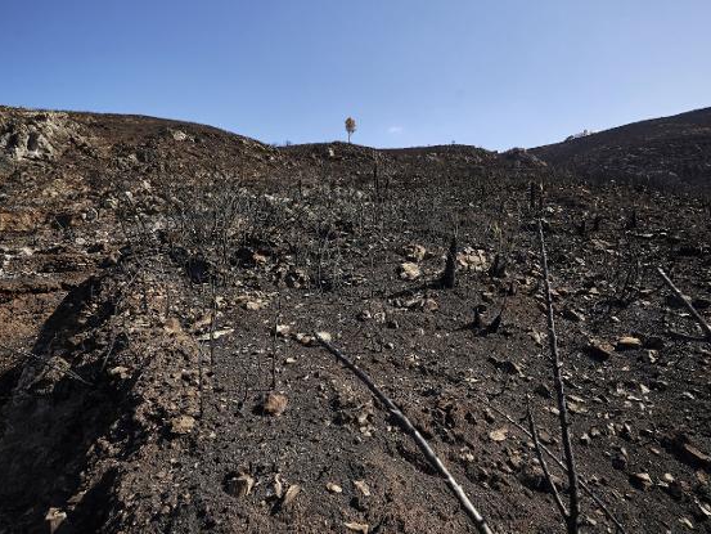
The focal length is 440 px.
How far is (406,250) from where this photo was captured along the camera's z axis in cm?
764

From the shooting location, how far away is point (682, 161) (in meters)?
21.9

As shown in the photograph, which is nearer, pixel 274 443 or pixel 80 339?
pixel 274 443

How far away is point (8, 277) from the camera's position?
25.0 ft

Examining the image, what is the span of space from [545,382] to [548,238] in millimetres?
5741

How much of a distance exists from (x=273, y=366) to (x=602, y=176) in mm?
17671

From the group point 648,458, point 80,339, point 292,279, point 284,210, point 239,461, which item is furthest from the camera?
point 284,210

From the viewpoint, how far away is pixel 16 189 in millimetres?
11113

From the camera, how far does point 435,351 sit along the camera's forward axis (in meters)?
4.82

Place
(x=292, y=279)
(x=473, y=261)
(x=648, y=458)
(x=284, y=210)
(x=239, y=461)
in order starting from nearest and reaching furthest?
(x=239, y=461)
(x=648, y=458)
(x=292, y=279)
(x=473, y=261)
(x=284, y=210)

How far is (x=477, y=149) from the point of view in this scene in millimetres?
22963

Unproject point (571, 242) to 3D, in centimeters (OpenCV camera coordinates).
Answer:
(463, -53, 929)

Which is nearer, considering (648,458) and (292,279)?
(648,458)

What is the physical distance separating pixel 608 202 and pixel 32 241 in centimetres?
1414

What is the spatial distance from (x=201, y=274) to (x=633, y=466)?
534 centimetres

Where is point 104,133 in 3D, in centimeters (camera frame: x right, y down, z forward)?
(-861, -461, 1558)

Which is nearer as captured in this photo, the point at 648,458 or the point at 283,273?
the point at 648,458

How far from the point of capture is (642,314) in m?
6.25

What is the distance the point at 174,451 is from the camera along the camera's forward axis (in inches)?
117

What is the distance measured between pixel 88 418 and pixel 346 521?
2563mm

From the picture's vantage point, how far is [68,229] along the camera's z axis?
959 cm

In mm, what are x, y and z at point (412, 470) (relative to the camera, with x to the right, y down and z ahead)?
(388, 1385, 3001)

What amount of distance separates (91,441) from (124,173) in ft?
38.4
